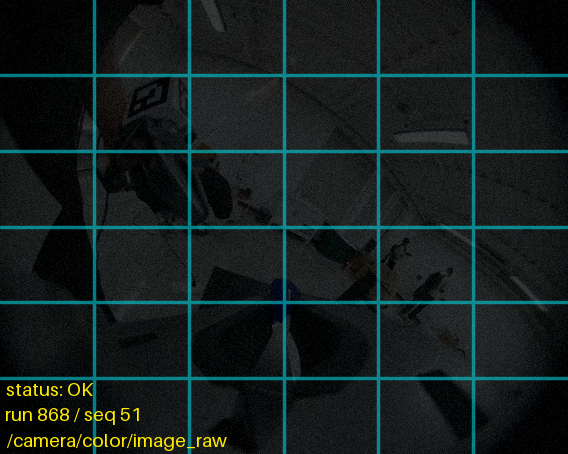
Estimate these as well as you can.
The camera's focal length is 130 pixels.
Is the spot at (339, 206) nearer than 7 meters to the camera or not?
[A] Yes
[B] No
[A] Yes
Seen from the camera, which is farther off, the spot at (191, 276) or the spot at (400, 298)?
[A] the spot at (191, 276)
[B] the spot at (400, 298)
[B] the spot at (400, 298)
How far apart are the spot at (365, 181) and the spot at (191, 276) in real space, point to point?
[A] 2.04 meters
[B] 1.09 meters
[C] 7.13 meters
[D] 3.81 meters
[D] 3.81 meters
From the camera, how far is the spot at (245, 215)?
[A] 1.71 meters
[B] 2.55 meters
[B] 2.55 meters
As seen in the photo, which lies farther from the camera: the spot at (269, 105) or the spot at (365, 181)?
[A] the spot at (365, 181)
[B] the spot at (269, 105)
[A] the spot at (365, 181)
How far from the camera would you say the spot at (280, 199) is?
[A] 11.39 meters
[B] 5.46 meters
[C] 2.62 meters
[C] 2.62 meters
